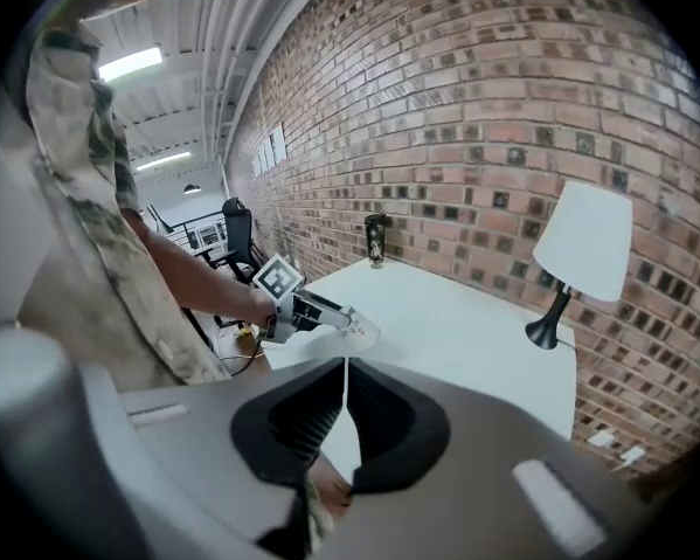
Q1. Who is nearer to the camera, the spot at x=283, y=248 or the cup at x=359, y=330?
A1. the cup at x=359, y=330

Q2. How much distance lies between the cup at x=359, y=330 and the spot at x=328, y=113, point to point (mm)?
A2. 978 millimetres

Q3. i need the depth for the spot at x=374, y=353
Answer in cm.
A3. 38.2 centimetres

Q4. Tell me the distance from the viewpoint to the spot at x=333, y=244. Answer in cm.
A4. 110.5 centimetres

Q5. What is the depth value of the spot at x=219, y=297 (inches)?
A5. 10.7 inches

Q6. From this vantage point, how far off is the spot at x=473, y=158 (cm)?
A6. 36.8 centimetres

